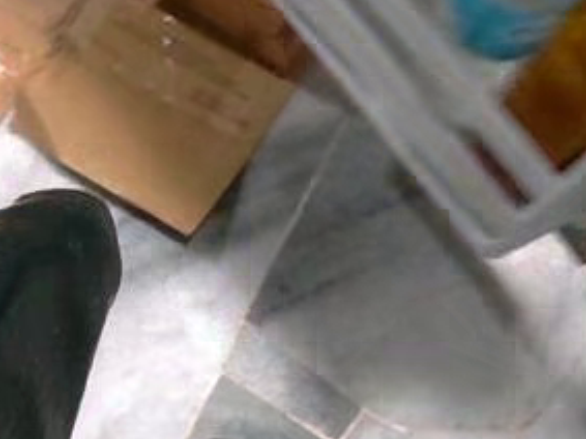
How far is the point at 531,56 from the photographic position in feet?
1.429

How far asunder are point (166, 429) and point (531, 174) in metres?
0.434

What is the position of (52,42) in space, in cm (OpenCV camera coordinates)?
(-23.7, -17.6, 82.9)

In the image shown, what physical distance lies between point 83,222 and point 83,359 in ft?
0.050

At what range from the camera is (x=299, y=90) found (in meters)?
0.834

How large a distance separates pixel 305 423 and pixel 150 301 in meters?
0.177

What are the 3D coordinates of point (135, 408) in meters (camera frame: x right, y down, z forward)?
(-0.136, 0.164, 0.742)

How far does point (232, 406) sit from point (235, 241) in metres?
0.150

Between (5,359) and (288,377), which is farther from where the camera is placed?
(288,377)

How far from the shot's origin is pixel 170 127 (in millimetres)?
802

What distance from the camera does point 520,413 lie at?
759 millimetres

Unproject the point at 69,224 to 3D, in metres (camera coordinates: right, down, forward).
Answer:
(-0.023, 0.000, 0.089)

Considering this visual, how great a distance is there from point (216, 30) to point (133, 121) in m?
0.124

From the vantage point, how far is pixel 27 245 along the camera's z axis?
7.9cm

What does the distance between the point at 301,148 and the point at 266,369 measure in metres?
0.214

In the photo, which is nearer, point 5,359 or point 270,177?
point 5,359

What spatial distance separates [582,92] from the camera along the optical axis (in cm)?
41.2

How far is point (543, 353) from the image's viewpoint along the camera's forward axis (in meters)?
0.774

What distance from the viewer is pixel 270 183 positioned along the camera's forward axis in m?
0.806

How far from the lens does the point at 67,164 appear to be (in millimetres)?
781
